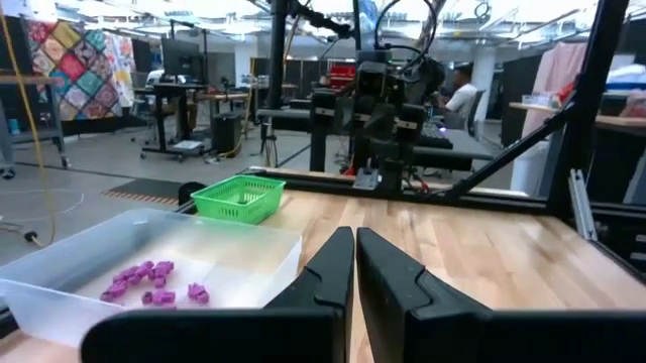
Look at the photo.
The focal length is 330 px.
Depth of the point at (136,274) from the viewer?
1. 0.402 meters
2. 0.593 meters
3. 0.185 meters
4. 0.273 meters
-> 1
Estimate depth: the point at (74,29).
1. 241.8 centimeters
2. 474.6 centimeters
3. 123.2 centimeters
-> 2
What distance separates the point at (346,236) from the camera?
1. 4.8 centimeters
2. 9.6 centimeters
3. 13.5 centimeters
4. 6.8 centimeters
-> 2
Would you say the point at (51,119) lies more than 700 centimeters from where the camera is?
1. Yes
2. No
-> 2
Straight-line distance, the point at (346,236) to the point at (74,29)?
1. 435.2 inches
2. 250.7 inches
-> 2
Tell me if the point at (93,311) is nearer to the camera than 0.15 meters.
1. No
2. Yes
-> 1
